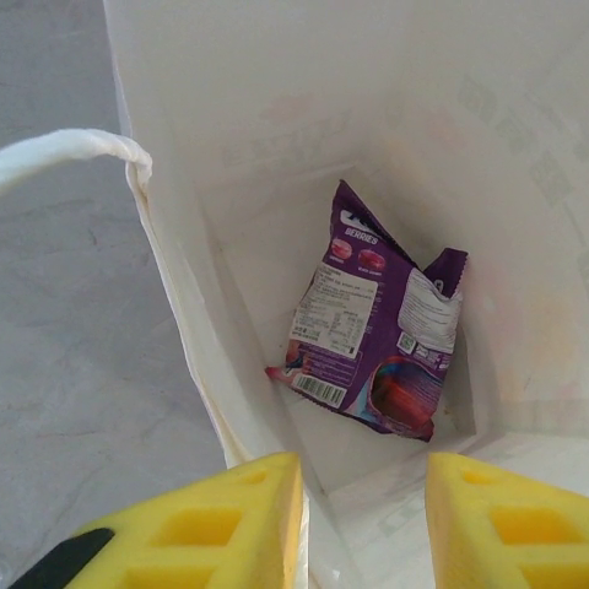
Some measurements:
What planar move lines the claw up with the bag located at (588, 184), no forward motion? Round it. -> Right: 0.09 m / up: 0.03 m.
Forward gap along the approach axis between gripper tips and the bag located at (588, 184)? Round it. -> Approximately 0.12 m.
